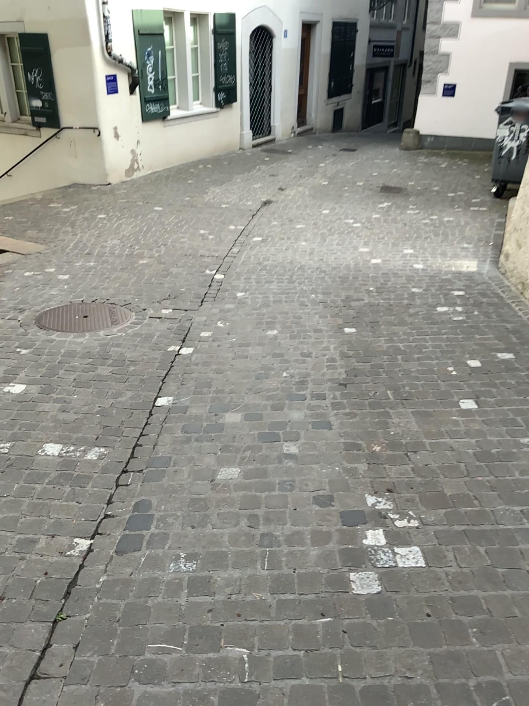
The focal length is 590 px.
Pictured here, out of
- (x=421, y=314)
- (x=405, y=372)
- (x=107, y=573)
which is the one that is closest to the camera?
(x=107, y=573)

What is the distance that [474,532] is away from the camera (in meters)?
2.21

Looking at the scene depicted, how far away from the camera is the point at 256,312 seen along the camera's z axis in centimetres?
475

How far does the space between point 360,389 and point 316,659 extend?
1871 millimetres

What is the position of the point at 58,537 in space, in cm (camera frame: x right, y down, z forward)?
(-77, 72, 221)

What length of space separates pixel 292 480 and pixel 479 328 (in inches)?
91.6

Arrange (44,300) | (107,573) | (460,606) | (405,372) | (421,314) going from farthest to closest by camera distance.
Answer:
(44,300), (421,314), (405,372), (107,573), (460,606)

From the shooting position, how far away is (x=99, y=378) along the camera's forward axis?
3.57 meters

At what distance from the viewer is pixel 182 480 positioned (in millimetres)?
2605

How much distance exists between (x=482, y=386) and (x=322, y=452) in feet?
3.78

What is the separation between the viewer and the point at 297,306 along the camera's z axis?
15.9 ft

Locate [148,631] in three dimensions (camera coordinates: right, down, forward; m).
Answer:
(-0.35, 0.88, 1.81)

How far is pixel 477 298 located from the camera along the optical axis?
4902 mm

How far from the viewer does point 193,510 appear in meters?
2.39

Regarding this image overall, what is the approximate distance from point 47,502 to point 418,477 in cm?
158

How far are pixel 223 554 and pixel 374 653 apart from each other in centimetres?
64

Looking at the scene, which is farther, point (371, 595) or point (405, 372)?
point (405, 372)

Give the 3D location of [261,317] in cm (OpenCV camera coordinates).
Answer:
(-1, -22, 462)

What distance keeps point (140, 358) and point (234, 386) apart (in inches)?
29.5

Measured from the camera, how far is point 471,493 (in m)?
2.42

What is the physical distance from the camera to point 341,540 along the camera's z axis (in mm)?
2184

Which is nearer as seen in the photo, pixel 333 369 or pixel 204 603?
pixel 204 603

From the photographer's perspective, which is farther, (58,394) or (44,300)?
(44,300)
